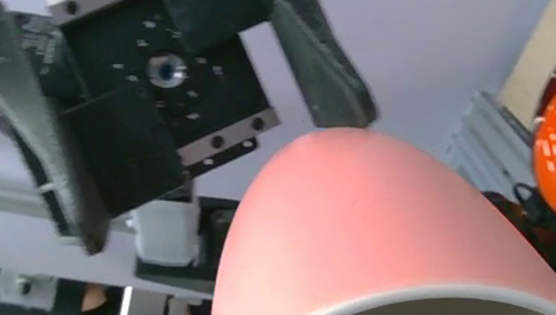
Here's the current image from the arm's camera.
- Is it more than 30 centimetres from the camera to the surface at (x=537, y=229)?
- yep
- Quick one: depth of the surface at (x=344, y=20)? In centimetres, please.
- 76.6 centimetres
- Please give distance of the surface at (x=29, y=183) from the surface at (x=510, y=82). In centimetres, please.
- 66.8 centimetres
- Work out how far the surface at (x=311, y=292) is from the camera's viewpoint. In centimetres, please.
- 10.5 centimetres
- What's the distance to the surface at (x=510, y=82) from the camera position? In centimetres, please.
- 80.2 centimetres
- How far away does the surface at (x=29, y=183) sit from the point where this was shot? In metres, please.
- 0.841 metres
